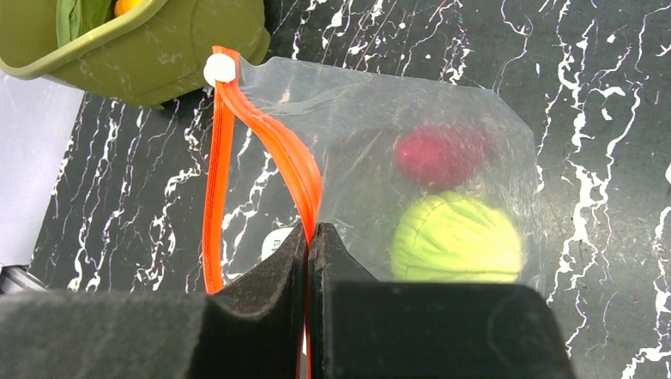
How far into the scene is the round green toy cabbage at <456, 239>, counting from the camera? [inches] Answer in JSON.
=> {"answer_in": 13.3}
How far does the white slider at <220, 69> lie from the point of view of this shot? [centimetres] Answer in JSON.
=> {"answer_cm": 17.8}
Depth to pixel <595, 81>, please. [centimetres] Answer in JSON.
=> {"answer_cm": 31.9}
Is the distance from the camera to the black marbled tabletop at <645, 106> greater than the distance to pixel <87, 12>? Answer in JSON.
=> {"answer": false}
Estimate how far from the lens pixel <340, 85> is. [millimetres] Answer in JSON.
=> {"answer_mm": 416}
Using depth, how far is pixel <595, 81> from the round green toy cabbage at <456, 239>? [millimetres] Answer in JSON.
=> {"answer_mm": 180}
